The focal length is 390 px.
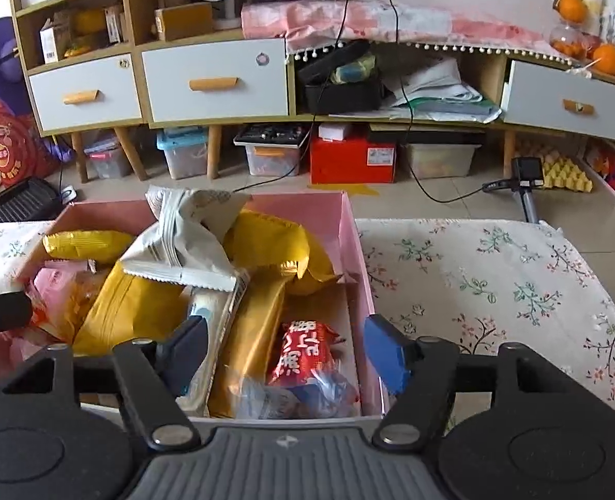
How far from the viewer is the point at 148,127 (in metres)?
1.031

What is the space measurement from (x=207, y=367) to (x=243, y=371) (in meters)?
0.021

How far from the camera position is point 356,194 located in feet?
3.291

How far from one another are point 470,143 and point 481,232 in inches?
29.72

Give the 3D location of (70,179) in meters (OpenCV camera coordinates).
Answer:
(-0.786, -0.228, 1.092)

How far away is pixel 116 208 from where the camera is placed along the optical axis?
0.310 metres

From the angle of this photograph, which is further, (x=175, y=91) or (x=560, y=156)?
(x=560, y=156)

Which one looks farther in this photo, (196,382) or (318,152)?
(318,152)

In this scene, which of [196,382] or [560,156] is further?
[560,156]

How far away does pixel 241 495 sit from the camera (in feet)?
0.146

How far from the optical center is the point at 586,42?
2.818 ft

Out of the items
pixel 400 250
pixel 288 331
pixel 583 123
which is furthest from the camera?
pixel 583 123

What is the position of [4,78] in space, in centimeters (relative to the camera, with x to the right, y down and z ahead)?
(-94.8, -53.1, 83.9)

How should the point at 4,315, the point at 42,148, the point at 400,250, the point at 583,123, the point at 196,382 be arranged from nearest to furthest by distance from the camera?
1. the point at 4,315
2. the point at 196,382
3. the point at 400,250
4. the point at 583,123
5. the point at 42,148

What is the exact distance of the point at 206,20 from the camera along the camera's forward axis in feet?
2.668

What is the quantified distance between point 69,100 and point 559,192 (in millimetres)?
1499

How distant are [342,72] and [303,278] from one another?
742 mm

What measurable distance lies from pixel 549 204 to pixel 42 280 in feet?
3.897

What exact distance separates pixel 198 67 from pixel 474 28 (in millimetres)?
708

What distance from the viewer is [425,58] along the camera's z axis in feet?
3.053

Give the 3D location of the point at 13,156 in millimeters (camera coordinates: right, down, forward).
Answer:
(-1025, -317, 1027)

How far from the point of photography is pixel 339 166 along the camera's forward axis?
40.04 inches

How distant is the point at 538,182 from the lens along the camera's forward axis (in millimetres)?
848
